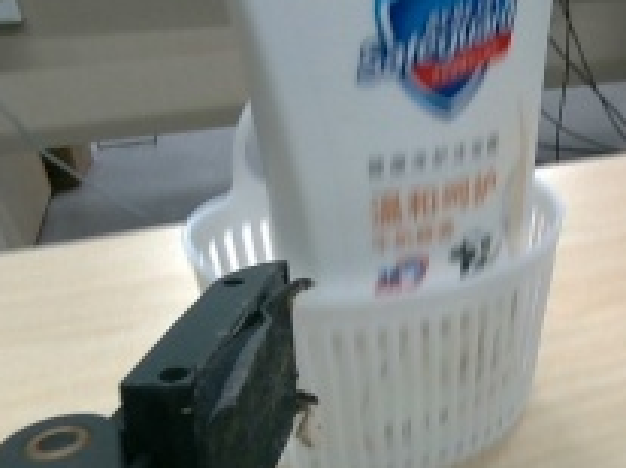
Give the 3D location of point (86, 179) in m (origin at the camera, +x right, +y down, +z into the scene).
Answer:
(-0.710, -0.172, 2.284)

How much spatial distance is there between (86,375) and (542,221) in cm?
21.7

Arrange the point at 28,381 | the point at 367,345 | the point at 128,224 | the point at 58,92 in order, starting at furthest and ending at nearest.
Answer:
the point at 128,224, the point at 58,92, the point at 28,381, the point at 367,345

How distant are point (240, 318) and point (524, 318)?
161 mm

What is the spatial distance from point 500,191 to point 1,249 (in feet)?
5.50

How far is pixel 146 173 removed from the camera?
2.32 metres

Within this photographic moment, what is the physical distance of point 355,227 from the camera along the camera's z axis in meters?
0.19

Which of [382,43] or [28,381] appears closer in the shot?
[382,43]

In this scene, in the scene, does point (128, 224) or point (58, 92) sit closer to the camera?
point (58, 92)

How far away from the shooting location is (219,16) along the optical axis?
1541 millimetres

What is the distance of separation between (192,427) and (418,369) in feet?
0.49

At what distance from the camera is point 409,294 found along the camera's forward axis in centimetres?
19.4

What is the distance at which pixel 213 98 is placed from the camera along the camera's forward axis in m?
1.62

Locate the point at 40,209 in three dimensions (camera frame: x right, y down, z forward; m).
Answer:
(-0.741, -0.065, 2.000)

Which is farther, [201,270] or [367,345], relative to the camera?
[201,270]

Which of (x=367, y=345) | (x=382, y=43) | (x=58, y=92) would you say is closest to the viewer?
(x=382, y=43)

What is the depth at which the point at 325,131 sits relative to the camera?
0.579 feet

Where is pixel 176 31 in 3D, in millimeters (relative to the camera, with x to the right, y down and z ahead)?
(-289, -446, 1539)

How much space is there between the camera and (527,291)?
0.21 metres

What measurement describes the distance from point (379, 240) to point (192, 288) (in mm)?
208

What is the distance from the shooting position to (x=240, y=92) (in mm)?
1625

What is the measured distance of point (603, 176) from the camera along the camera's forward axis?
1.545 ft

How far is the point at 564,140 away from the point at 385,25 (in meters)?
1.88
